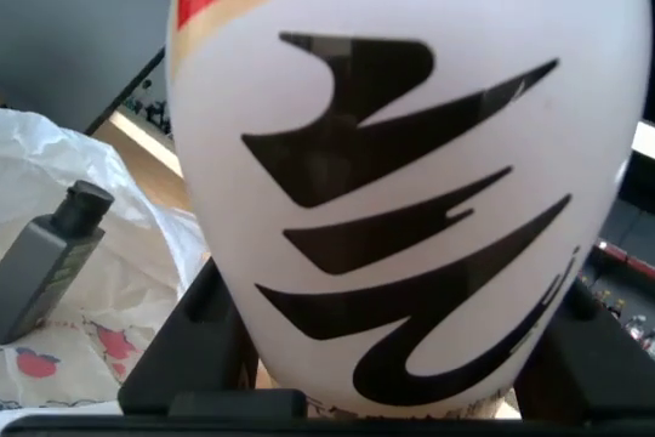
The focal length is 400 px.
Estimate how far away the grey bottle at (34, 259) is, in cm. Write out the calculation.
True span ≈ 5.6 cm
Endpoints: (12, 244), (69, 284)
Apparent span = √((69 − 12)² + (284 − 244)²) = 70 px
Distance = focal length × true span ÷ apparent span = 400 × 5.6 ÷ 70 = 32.0 cm
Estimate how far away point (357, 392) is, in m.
0.07
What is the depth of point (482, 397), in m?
0.08
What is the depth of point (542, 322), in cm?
7.1
